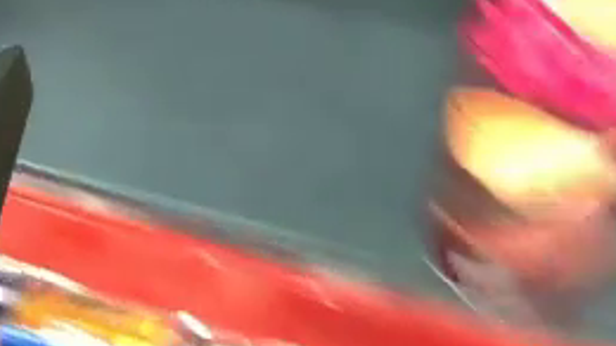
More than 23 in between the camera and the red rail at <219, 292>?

no

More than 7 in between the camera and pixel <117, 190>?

yes

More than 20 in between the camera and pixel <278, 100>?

no

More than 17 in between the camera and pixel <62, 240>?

no

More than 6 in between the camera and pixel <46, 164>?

yes

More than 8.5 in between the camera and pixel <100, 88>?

yes

